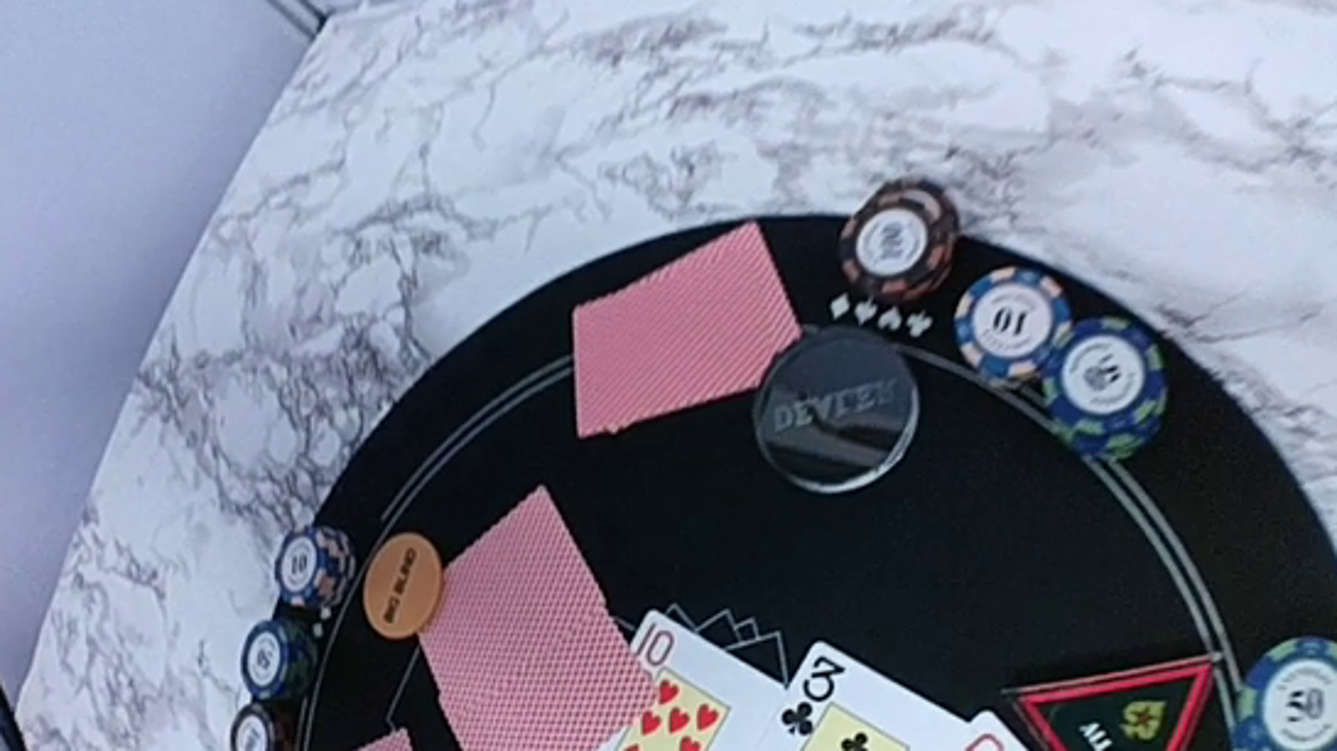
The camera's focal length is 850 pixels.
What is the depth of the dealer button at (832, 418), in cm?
31.0
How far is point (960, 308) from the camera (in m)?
0.280
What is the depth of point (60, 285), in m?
0.578
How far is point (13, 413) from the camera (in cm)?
56.0
